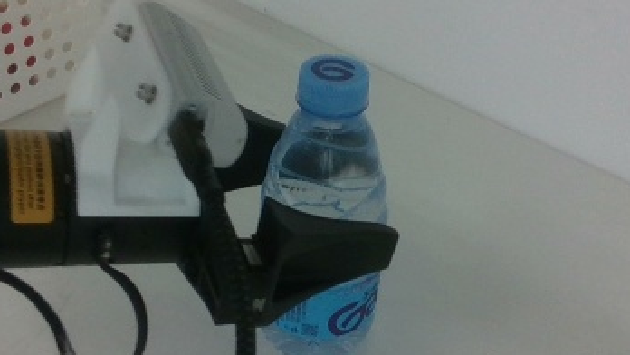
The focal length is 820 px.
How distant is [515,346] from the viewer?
0.45m

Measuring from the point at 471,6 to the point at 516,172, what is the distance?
0.13 m

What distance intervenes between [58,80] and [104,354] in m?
0.27

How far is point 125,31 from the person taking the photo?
29.2cm

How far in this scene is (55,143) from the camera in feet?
1.03

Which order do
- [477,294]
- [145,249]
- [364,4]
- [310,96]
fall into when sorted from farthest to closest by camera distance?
1. [364,4]
2. [477,294]
3. [310,96]
4. [145,249]

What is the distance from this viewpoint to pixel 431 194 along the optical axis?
0.56 m

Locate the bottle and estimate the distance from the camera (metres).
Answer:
(330, 160), 0.355 metres

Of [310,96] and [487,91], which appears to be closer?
[310,96]

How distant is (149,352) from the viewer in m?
0.42

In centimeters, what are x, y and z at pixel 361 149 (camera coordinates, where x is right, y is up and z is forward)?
(2.0, 1.2, 36.0)

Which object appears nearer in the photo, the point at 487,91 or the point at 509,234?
the point at 509,234

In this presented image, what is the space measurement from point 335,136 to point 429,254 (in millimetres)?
179

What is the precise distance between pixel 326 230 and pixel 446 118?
12.86 inches

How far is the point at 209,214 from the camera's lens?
0.31 m

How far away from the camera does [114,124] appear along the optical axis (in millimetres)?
294

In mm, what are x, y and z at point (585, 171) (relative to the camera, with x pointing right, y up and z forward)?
(194, 4, 595)

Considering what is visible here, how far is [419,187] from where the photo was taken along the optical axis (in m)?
0.56
